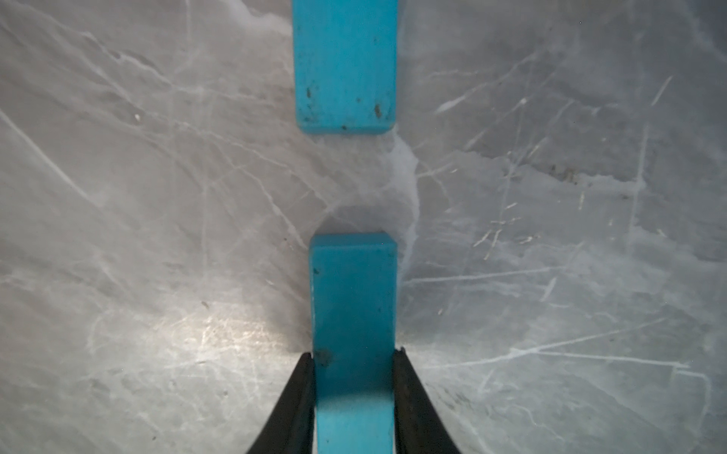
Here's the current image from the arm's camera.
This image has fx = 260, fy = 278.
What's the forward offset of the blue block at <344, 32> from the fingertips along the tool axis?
0.022 metres
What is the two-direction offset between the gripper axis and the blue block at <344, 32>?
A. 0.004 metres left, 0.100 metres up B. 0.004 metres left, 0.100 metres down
A
